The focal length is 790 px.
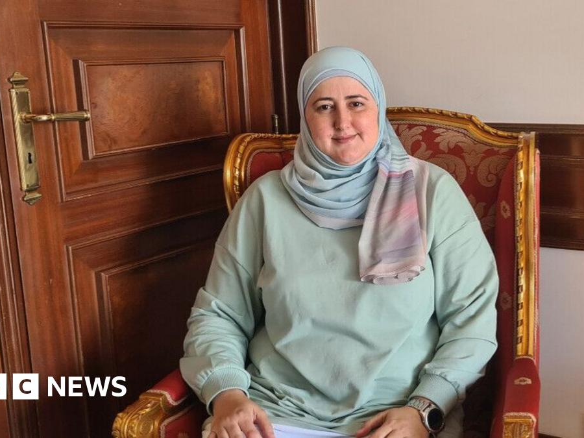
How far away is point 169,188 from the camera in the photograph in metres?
2.05

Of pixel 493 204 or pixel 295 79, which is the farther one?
pixel 295 79

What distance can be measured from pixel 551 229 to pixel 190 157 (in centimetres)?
95

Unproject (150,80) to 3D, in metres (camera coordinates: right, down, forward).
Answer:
(-0.35, -0.34, 1.96)

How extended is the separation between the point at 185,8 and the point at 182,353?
3.06 ft

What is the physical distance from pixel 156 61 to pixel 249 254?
0.60 metres

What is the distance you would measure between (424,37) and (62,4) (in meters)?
0.91

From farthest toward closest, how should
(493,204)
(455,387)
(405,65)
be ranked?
(405,65) > (493,204) > (455,387)

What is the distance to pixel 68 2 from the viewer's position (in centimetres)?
175

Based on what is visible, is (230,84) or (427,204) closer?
(427,204)

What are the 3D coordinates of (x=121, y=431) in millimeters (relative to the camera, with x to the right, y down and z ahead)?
(-317, 395, 1479)

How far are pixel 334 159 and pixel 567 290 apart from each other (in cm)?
77

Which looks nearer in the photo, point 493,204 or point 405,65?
point 493,204

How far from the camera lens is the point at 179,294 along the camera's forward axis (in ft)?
7.05

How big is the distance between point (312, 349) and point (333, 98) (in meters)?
0.51

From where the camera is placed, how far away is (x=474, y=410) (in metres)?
1.71

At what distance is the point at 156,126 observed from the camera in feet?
6.53

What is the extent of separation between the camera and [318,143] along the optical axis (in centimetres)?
162

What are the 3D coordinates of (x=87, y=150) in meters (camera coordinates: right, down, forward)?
(-0.46, -0.16, 1.81)

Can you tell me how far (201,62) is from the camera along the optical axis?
2108 mm

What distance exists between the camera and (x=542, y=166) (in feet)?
6.37

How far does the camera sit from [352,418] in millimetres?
1505

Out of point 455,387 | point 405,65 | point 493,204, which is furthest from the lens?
point 405,65
